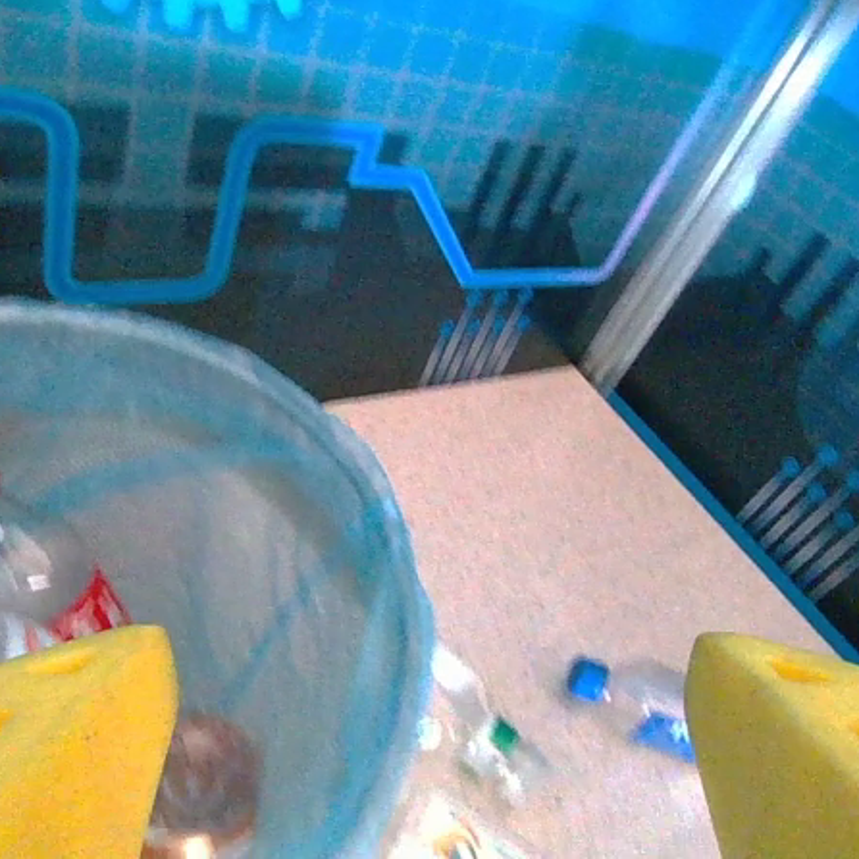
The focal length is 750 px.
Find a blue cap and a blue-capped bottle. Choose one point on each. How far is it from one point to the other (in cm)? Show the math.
Blue cap: at (592, 675), depth ≈ 57.8 cm
Blue-capped bottle: at (638, 694), depth ≈ 57.1 cm
Difference across the image ≈ 3.6 cm
Depth difference = 57.8 - 57.1 = 0.7 cm
Straight-line distance = √(difference across the image² + depth difference²) = √(3.6² + 0.7²) = 3.7 cm
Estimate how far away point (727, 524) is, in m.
0.858
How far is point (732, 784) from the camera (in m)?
0.080
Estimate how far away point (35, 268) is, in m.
0.500
